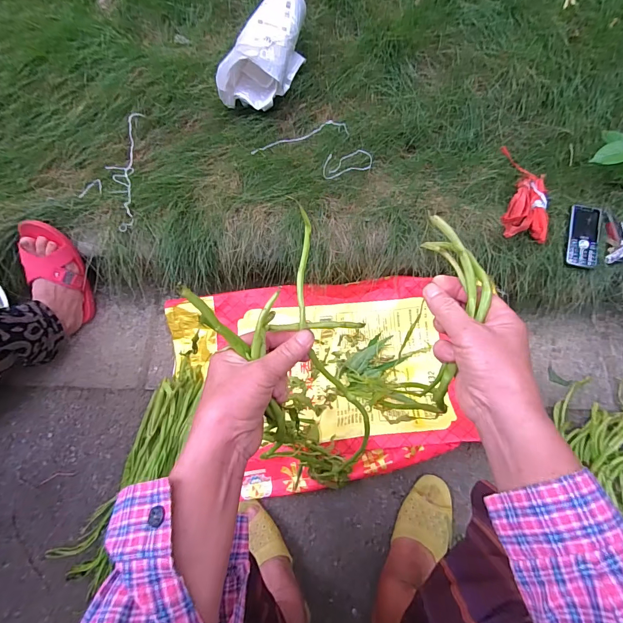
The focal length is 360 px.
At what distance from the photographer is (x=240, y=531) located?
1.115 ft

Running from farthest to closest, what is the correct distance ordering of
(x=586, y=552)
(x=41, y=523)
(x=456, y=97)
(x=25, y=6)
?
(x=25, y=6)
(x=456, y=97)
(x=41, y=523)
(x=586, y=552)

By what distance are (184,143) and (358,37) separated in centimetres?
52.3

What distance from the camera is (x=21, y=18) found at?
0.949m

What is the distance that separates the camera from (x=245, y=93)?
0.816 m

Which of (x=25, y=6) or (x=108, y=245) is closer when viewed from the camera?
(x=108, y=245)

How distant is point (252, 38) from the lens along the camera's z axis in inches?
29.31

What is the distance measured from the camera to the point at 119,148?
848 mm

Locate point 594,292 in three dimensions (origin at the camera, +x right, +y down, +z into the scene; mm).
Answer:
(568, -40, 712)

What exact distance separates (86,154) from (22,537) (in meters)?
0.812

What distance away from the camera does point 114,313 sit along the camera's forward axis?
0.827 m

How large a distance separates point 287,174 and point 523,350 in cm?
64.2

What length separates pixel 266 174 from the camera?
0.784 meters

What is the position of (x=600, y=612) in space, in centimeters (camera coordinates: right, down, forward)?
(17.0, 17.6, 21.6)

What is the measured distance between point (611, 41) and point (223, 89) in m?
0.958

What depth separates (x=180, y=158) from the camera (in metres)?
0.818

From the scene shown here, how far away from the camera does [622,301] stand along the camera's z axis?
730 mm

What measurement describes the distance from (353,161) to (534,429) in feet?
2.242

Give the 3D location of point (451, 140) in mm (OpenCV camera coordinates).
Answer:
(325, -397, 815)

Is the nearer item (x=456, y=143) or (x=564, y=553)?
(x=564, y=553)

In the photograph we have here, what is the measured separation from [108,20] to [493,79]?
1.002m

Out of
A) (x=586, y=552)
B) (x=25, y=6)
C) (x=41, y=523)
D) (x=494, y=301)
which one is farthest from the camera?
(x=25, y=6)

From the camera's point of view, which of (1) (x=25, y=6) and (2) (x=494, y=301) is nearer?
(2) (x=494, y=301)
